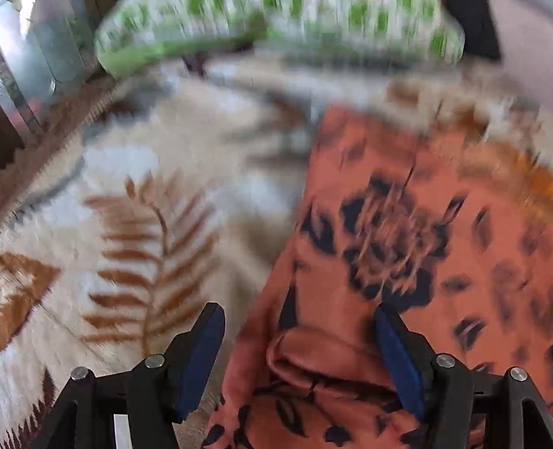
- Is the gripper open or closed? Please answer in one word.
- Open
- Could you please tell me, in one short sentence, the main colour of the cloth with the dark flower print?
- The cloth is mainly a reddish orange.
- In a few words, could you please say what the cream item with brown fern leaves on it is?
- A blanket or bed cover
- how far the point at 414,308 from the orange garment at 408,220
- 2.0 inches
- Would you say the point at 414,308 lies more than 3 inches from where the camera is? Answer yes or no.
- yes
